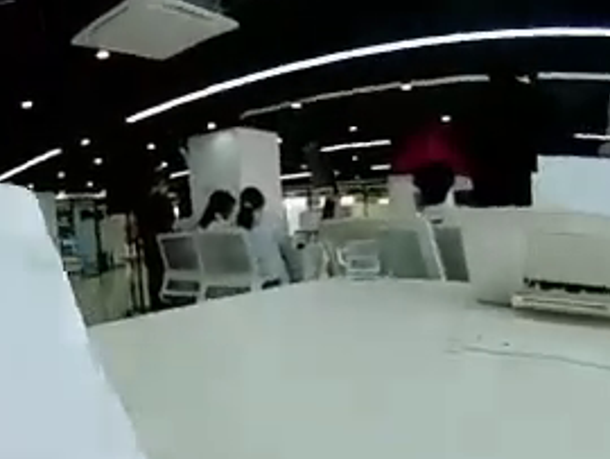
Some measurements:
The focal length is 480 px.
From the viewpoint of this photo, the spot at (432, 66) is 5120mm away.
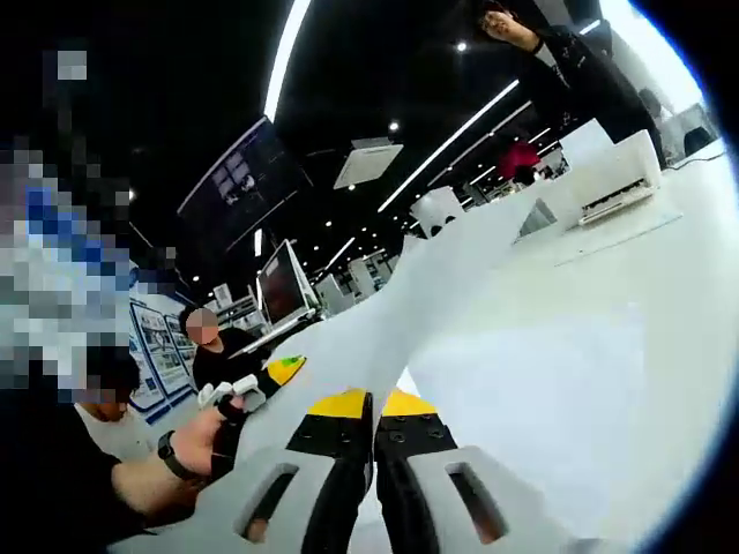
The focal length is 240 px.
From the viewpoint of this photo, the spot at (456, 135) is 3650mm away.
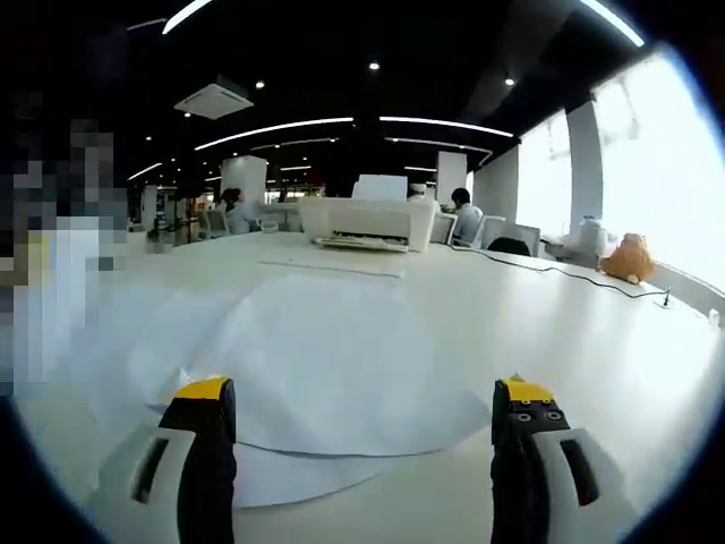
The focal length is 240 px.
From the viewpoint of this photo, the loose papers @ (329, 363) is 167mm away.
